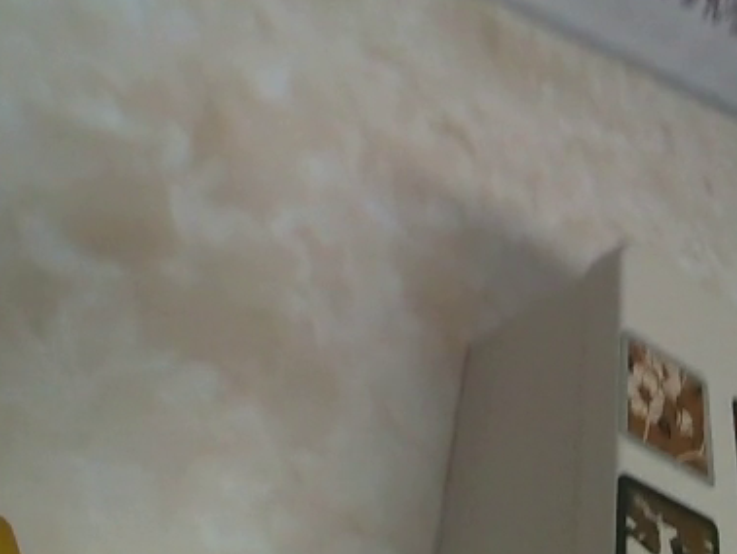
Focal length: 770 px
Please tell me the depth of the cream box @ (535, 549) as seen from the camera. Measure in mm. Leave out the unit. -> 215
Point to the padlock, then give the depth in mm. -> No padlock in this image
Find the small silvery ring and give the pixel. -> Not in this picture
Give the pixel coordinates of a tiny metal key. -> No tiny metal key visible
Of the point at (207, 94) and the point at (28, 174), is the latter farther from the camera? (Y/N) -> N
